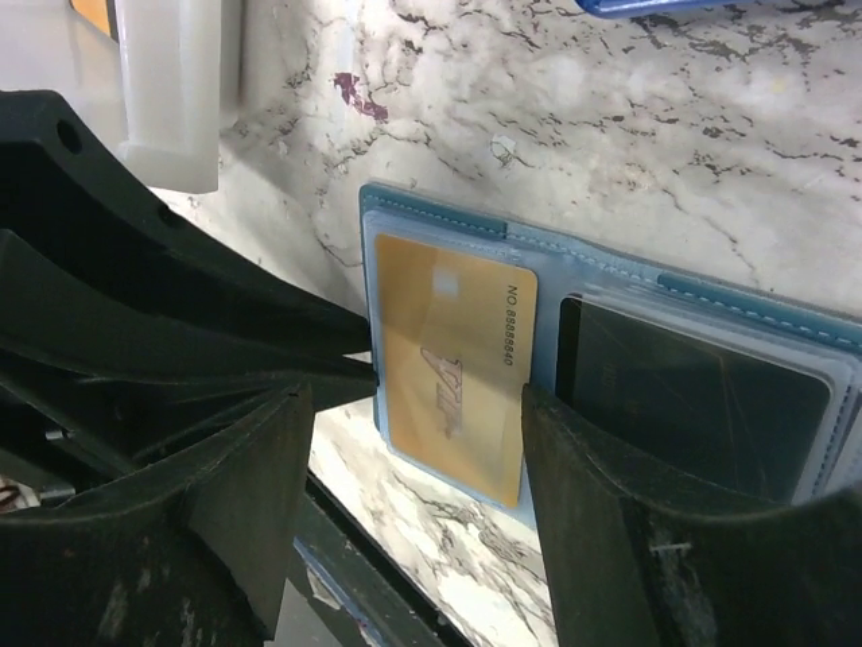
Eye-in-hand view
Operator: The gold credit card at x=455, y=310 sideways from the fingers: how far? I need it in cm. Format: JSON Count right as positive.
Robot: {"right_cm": 1.2}
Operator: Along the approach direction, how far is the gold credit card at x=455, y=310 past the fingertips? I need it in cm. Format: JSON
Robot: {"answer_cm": 2.1}
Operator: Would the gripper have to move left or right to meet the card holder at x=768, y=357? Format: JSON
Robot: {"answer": "right"}
